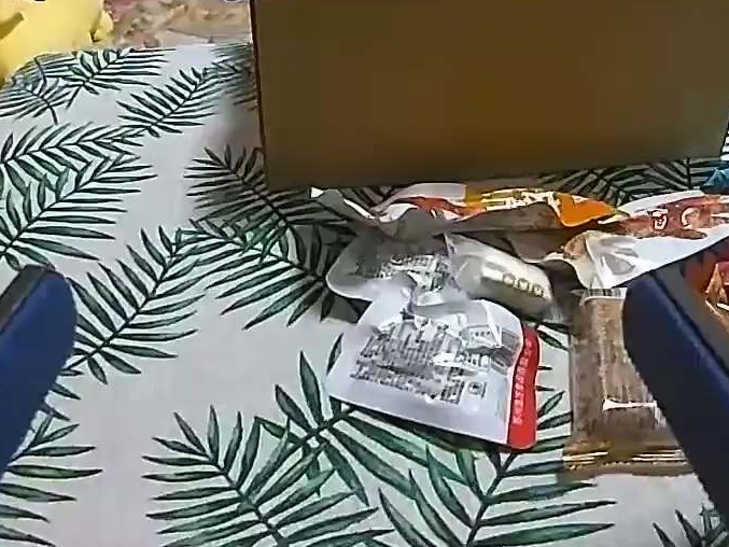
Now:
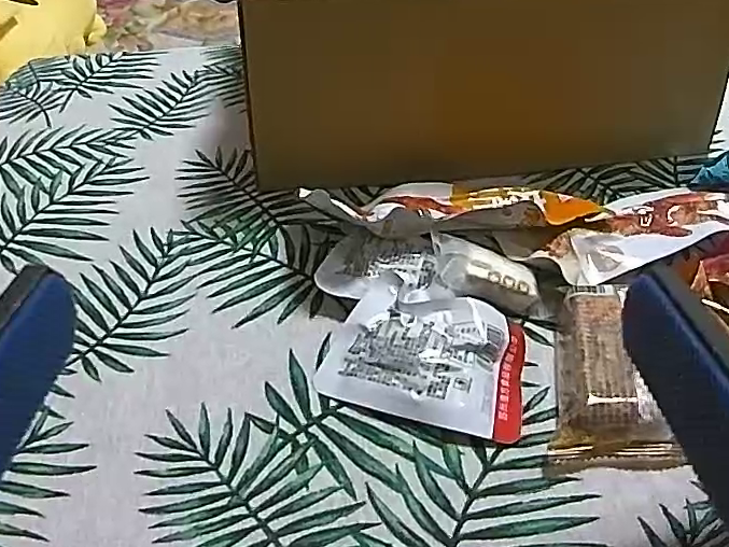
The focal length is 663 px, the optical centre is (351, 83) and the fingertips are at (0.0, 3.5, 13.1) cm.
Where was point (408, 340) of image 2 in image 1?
[422, 343]
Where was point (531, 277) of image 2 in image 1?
[545, 279]
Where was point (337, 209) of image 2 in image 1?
[349, 209]
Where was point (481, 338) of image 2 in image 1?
[496, 342]
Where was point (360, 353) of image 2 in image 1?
[372, 356]
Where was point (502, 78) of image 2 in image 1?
[518, 76]
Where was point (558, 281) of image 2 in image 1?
[572, 284]
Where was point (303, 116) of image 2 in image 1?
[314, 115]
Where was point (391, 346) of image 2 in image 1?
[404, 349]
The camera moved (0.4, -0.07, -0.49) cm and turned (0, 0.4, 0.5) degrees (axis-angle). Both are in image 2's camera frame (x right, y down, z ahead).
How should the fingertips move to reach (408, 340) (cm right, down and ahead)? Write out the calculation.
In image 1: (422, 343)
Lens distortion: large, but it has little effect on this depth
Corrected for the turn = (422, 343) rotated by (0, -0.4, -0.5) degrees = (420, 342)
Disparity in x = 420 - 408 = 12 px
Pixels from centre = 420 - 351 = 69 px
Depth = (focal length · move right - pixels from centre · move ahead) / disparity = (663 · 0.4 - 69 · (-0.49)) / 12 = (265.2 - (-33.81)) / 12 = 299.01 / 12 = 24.9 cm
Right of the camera ≈ 2.3 cm
Down from the camera ≈ 10.2 cm
From the fingertips = (right, down, depth) - fingertips = (2.3, 10.2, 24.9) - (0.0, 3.5, 13.1) = (2.3, 6.7, 11.8) cm
Is that point where the fingertips would close? no
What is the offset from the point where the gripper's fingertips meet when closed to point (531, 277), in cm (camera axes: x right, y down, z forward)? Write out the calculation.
In image 1: (545, 279)
Lens distortion: too large to triangulate
Estimated depth ≈ 29.5 cm
Right of the camera ≈ 8.5 cm
Down from the camera ≈ 9.2 cm
From the fingertips = (right, down, depth) - fingertips = (8.5, 9.2, 29.5) - (0.0, 3.5, 13.1) = (8.5, 5.7, 16.4) cm
Is that point where the fingertips would close? no
